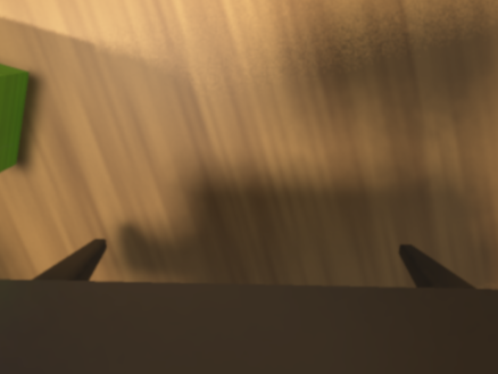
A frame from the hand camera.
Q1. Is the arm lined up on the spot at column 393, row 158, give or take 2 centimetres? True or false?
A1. false

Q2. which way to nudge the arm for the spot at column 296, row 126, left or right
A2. Right.

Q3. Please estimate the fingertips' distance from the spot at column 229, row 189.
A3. approx 20 millimetres

